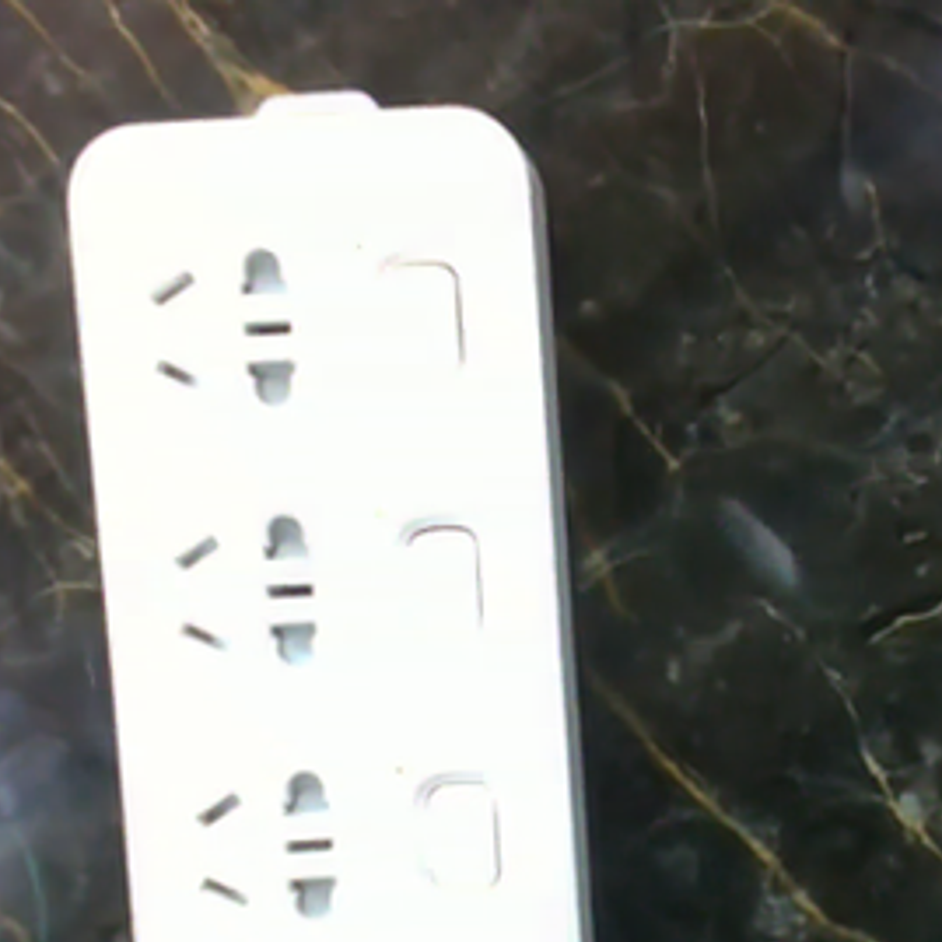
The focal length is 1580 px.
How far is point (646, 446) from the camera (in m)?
0.27
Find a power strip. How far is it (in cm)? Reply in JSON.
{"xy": [313, 309], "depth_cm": 24.5}
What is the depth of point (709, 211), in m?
0.27
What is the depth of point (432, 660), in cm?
25.0
